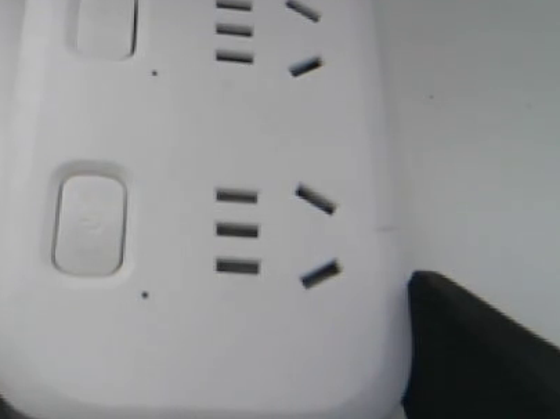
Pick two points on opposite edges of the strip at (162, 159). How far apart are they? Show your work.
True size ≈ 6.4 cm
Edges: (14, 159), (389, 159)
Size in the image = 389 − 14 = 375 px
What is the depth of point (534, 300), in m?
0.149
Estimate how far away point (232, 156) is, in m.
0.113
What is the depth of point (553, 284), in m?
0.152
